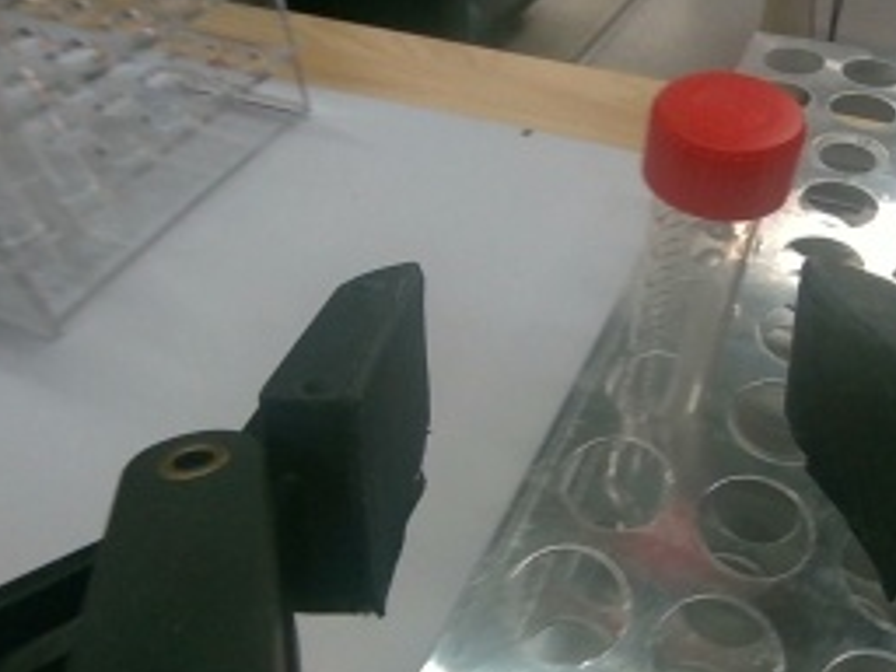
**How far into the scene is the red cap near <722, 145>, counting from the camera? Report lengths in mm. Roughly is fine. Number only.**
96

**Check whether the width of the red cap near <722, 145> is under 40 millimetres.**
Yes

